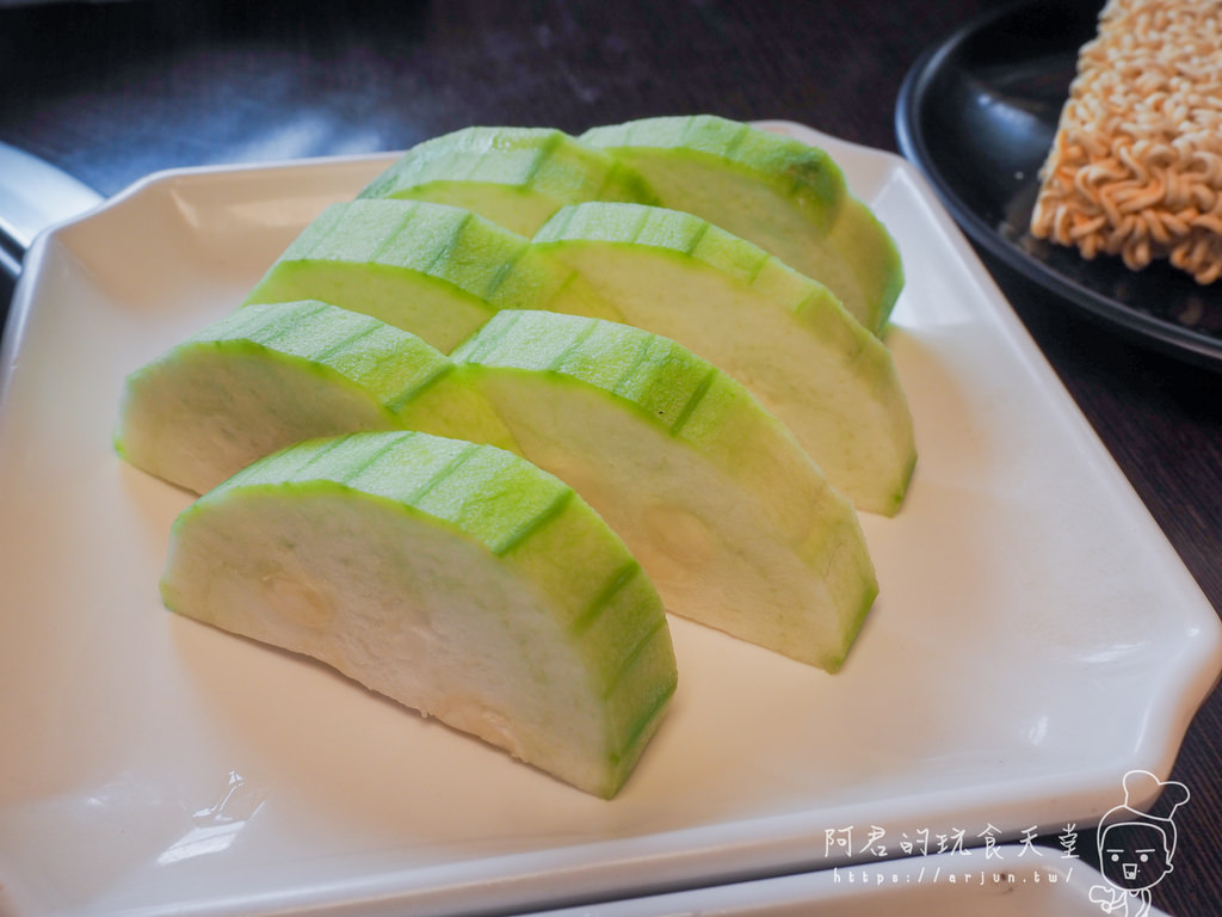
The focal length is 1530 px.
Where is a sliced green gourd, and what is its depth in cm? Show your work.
Position in the image: (440, 594)
Opposite edges: (202, 498), (674, 684)
Span in the image = sqrt((674 - 202)^2 + (684 - 498)^2) = 507 px
Real span ≈ 7.8 cm
Distance = focal length * real span / span in the image = 1530 * 7.8 / 507 = 23.5 cm
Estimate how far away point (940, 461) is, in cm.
30.0
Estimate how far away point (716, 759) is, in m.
0.247
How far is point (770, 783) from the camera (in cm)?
24.1
